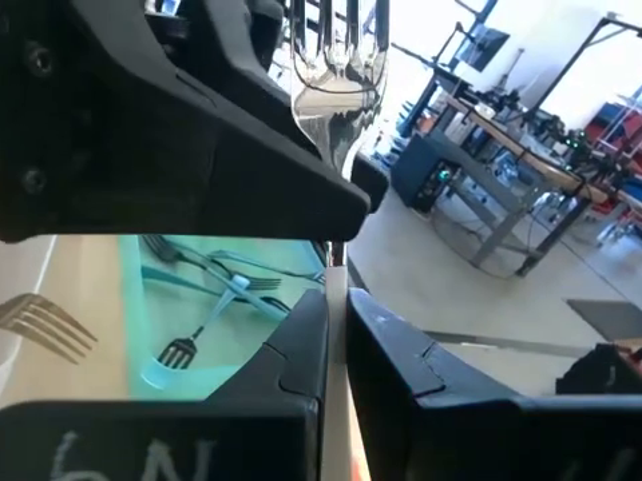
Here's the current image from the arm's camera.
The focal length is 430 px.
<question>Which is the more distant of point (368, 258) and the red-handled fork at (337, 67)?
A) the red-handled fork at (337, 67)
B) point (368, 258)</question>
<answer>B</answer>
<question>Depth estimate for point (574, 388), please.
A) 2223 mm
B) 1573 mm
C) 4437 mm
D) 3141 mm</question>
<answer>A</answer>
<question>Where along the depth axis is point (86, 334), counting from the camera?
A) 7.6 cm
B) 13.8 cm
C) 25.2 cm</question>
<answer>C</answer>
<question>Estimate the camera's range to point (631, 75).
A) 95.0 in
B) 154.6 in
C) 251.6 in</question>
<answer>B</answer>
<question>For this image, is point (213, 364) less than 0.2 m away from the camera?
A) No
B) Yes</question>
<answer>A</answer>
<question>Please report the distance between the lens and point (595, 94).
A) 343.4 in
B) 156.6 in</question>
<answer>B</answer>
